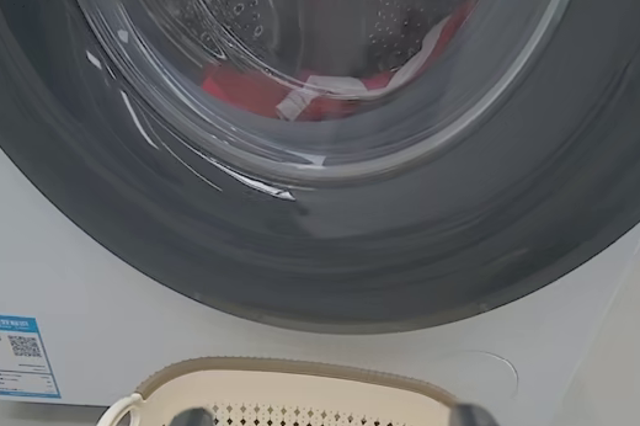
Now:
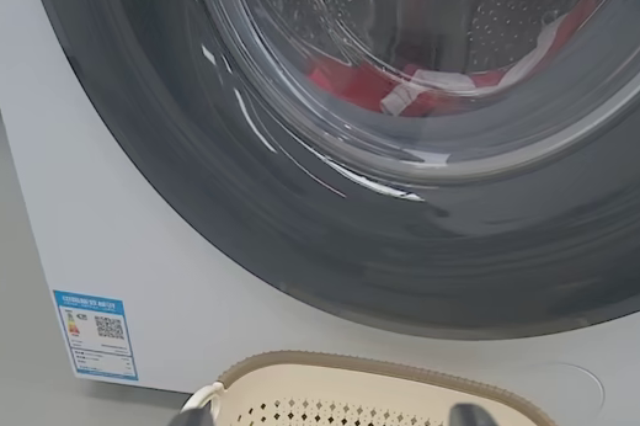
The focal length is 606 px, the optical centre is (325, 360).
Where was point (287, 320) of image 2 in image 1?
[202, 327]
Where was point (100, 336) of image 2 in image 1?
[16, 356]
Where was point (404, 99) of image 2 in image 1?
[298, 104]
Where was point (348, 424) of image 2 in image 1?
[274, 425]
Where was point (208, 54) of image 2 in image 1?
[97, 66]
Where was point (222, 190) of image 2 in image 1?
[121, 201]
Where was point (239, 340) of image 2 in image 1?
[156, 350]
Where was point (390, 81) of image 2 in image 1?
[284, 88]
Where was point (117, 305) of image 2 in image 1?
[30, 323]
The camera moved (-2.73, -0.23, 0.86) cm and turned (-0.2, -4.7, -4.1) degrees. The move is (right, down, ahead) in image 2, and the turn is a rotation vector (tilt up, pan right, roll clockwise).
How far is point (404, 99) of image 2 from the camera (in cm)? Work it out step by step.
Same point in image 1: (298, 104)
Lens distortion: small
With the camera's turn undone = (298, 104) rotated by (0.2, 4.7, 4.1) degrees = (366, 102)
Shift in x = 366 - 404 = -38 px
Pixels from centre = 366 - 325 = 41 px
Depth = (focal length * move right - pixels from centre * move ahead) / shift = (606 * (-2.73) - 41 * 0.86) / (-38) = (-1654.38 - 35.26) / (-38) = -1689.64 / (-38) = 44.5 cm
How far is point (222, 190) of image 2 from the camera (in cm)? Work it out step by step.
Same point in image 1: (121, 201)
Lens distortion: small
With the camera's turn undone = (121, 201) rotated by (0.2, 4.7, 4.1) degrees = (186, 190)
Shift in x = 186 - 222 = -36 px
Pixels from centre = 186 - 325 = -139 px
Depth = (focal length * move right - pixels from centre * move ahead) / shift = (606 * (-2.73) - (-139) * 0.86) / (-36) = (-1654.38 - (-119.54)) / (-36) = -1534.84 / (-36) = 42.6 cm
